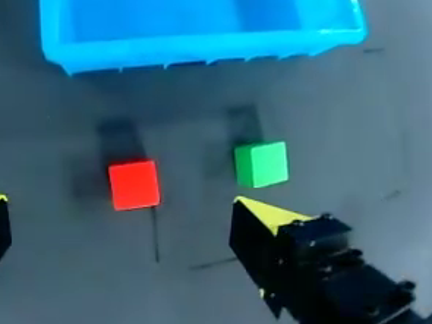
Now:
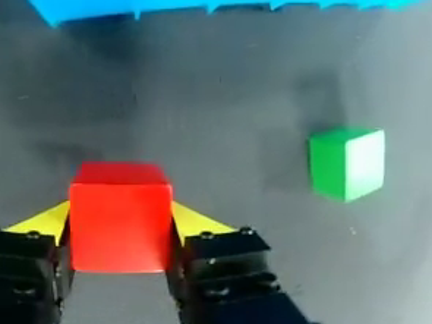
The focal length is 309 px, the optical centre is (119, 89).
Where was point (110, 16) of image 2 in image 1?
[105, 70]
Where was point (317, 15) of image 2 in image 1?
[241, 65]
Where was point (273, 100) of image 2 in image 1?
[206, 122]
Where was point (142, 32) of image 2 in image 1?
[124, 79]
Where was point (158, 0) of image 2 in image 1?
[133, 63]
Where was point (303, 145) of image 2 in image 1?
[230, 152]
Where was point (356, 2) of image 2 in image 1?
[276, 54]
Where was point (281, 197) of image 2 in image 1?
[214, 185]
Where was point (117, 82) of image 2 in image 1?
[109, 109]
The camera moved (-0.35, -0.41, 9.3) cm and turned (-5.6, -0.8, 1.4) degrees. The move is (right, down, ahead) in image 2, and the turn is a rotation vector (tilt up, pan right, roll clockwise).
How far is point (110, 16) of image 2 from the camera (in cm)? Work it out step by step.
In image 1: (105, 70)
Lens distortion: small
Without the rotation = (105, 70) rotated by (5.6, 0.8, -1.4) degrees = (108, 40)
Parallax in y = 40 - 16 = 24 px
Pixels from centre = 40 - 89 = -49 px
Depth = (focal length × move down - pixels from centre × move ahead) / parallax = (309 × (-0.41) - (-49) × 9.3) / 24 = (-126.69 - (-455.7)) / 24 = 329.01 / 24 = 13.7 cm
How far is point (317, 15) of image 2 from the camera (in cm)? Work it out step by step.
In image 1: (241, 65)
Lens distortion: too large to triangulate
Estimated depth ≈ 13.7 cm
